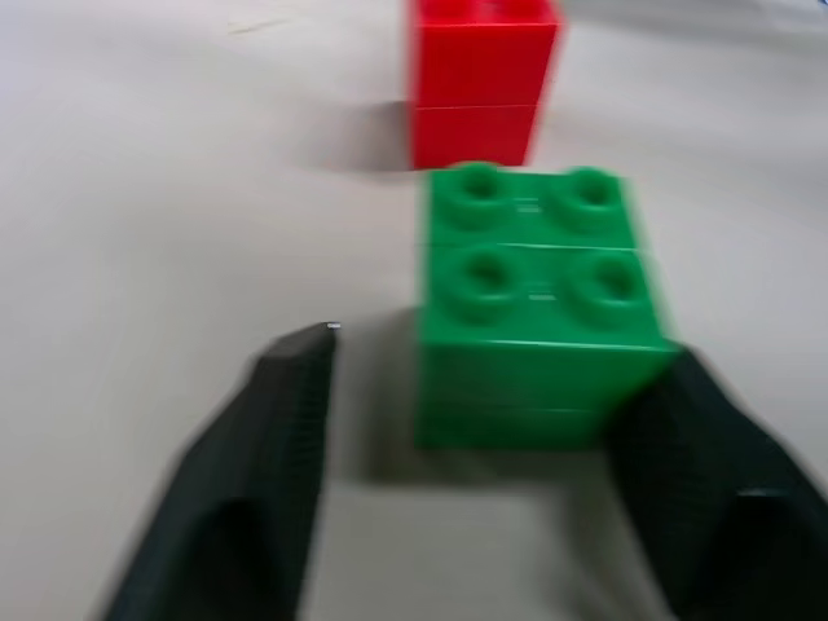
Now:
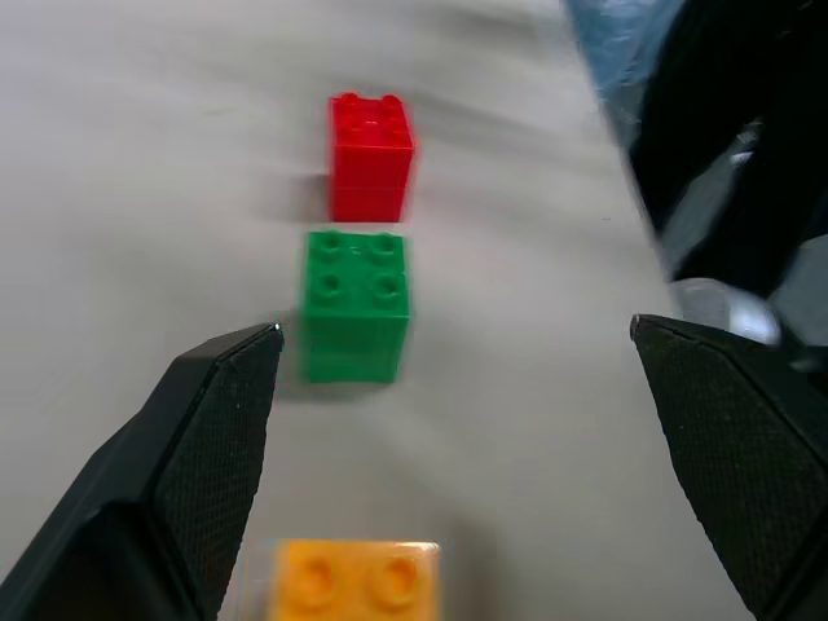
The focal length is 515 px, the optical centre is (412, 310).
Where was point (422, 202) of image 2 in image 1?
[557, 131]
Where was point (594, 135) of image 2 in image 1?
[808, 17]
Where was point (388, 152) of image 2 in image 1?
[514, 32]
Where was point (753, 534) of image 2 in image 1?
on the gripper
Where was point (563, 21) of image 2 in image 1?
out of view
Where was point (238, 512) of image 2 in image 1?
on the gripper
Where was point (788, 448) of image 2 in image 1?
on the gripper
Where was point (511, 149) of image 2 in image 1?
[683, 46]
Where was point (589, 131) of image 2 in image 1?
[798, 12]
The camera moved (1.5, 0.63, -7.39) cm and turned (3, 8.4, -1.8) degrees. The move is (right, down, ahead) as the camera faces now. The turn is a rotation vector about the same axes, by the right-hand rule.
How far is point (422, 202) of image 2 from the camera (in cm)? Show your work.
Match in image 1: (557, 131)
Lens distortion: small
Without the rotation = (557, 131) rotated by (-3, -8.4, 1.8) degrees = (481, 169)
Shift in x = 481 - 422 = 59 px
Pixels from centre = 481 - 412 = 69 px
Depth = (focal length * move right - pixels from centre * move ahead) / shift = (515 * 1.5 - 69 * (-7.39)) / 59 = (772.5 - (-509.91)) / 59 = 1282.41 / 59 = 21.7 cm
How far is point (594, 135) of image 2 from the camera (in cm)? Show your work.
Match in image 1: (808, 17)
Lens distortion: small
Without the rotation = (808, 17) rotated by (-3, -8.4, 1.8) degrees = (699, 86)
Shift in x = 699 - 594 = 105 px
Pixels from centre = 699 - 412 = 287 px
Depth = (focal length * move right - pixels from centre * move ahead) / shift = (515 * 1.5 - 287 * (-7.39)) / 105 = (772.5 - (-2120.93)) / 105 = 2893.43 / 105 = 27.6 cm
